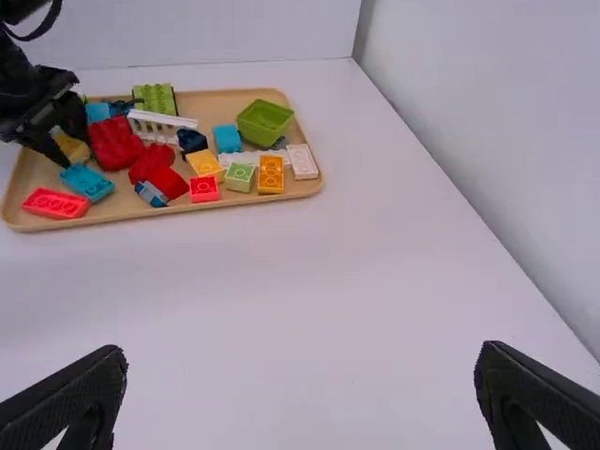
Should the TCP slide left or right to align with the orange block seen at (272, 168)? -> Left
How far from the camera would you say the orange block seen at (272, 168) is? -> 48.0cm
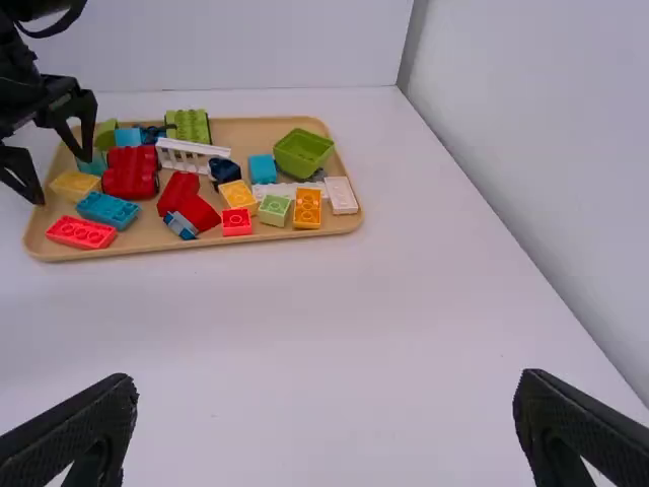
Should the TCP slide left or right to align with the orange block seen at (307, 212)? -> Left
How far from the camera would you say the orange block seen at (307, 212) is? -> 47.3cm
